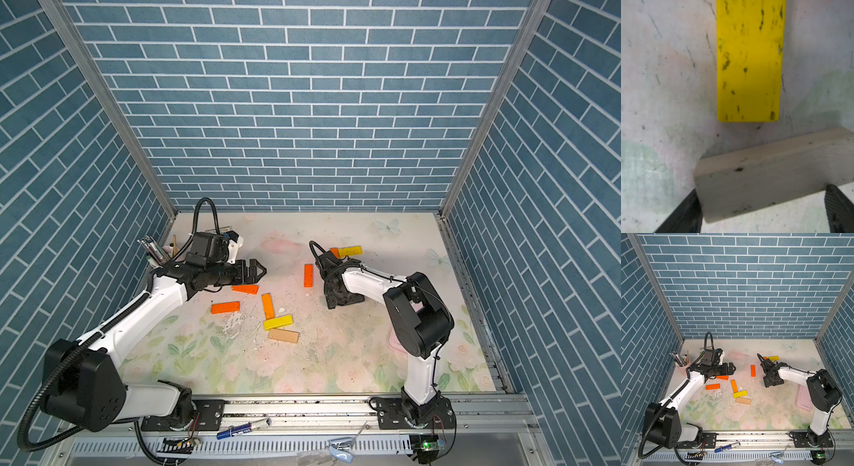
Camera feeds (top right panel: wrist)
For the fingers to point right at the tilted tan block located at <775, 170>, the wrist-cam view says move up.
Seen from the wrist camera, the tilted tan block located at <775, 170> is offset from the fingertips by 0.7 cm to the right.
